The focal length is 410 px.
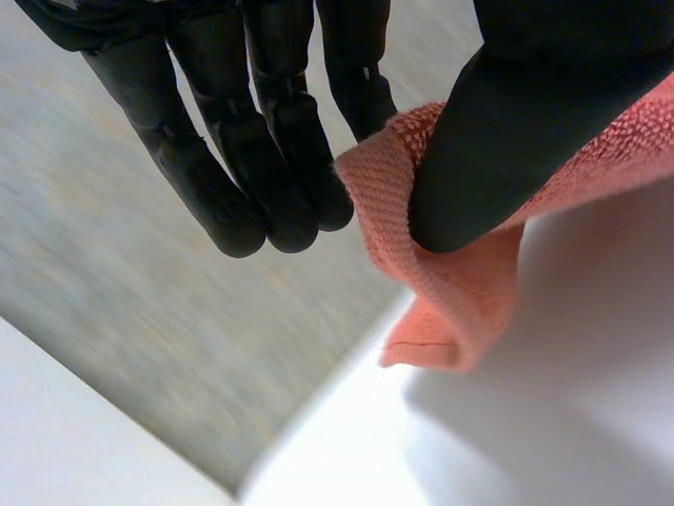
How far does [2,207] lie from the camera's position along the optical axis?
50.9 centimetres

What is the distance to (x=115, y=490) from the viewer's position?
428 millimetres

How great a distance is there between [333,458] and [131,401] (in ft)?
1.008

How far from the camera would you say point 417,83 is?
1.900 feet

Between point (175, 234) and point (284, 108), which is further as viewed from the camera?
point (175, 234)

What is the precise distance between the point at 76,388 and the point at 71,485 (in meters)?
0.134

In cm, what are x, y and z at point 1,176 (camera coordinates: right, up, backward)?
(-41.6, 9.9, -50.6)

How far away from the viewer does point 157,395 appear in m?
0.550

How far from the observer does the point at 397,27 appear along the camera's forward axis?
0.570 metres

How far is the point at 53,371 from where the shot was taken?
49.5cm

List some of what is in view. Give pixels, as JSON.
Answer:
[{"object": "white table", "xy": [569, 423]}, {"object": "towel", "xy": [448, 286]}]

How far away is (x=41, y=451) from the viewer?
40.4 centimetres

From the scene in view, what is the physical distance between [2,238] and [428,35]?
2.034 ft

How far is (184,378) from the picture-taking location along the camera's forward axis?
554mm

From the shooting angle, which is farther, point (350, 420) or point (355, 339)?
point (355, 339)

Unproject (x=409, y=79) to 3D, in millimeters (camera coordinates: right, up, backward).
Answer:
(100, 248, -577)

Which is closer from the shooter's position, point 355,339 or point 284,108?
point 284,108

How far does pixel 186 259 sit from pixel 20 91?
28.2 centimetres
